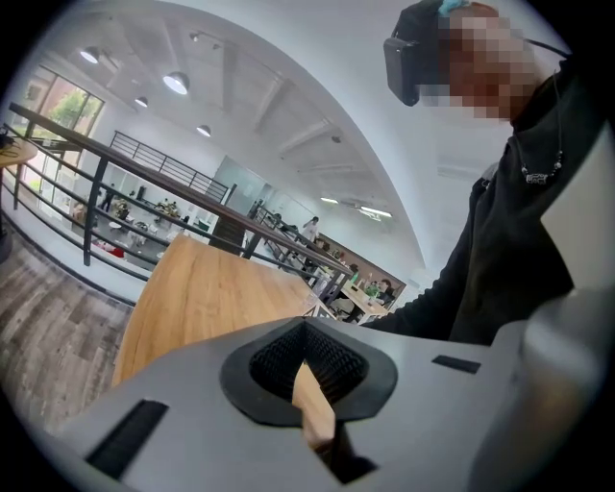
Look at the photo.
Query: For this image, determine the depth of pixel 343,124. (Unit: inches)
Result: It's roughly 36.2 inches from the lens.
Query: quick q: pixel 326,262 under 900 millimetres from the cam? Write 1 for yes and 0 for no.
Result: 0
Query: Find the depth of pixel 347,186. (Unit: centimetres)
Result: 444.6 centimetres, roughly.
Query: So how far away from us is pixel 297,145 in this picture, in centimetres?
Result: It's about 382.9 centimetres away.
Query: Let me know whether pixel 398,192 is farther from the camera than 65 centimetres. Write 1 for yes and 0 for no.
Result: 1
